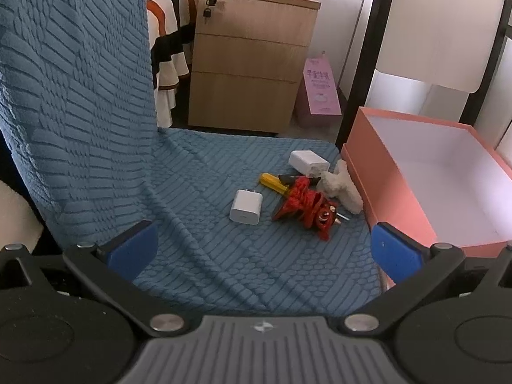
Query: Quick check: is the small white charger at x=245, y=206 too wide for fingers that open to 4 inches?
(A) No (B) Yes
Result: A
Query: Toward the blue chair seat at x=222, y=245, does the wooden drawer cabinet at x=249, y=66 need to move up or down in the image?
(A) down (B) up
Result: A
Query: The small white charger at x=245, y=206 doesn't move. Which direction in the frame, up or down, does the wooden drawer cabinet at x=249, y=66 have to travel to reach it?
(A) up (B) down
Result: B
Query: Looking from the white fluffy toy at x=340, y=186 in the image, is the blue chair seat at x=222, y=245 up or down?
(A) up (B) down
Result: B
